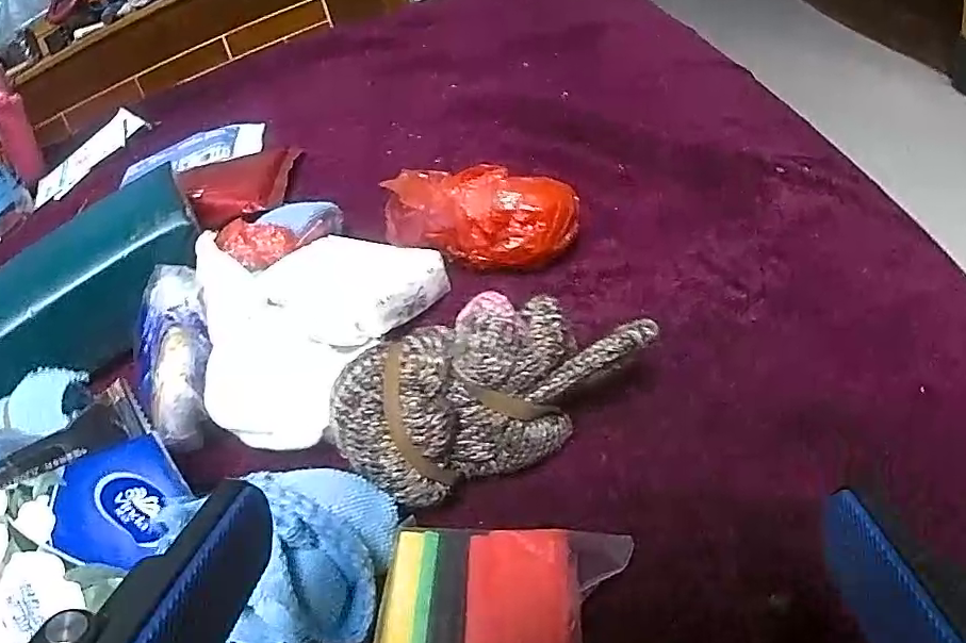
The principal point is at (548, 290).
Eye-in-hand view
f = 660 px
<question>What translation vector, in centimeters, points from the camera to the brown knit glove? Axes: x forward, y left, z up.</question>
<answer>(16.6, 2.1, -2.7)</answer>
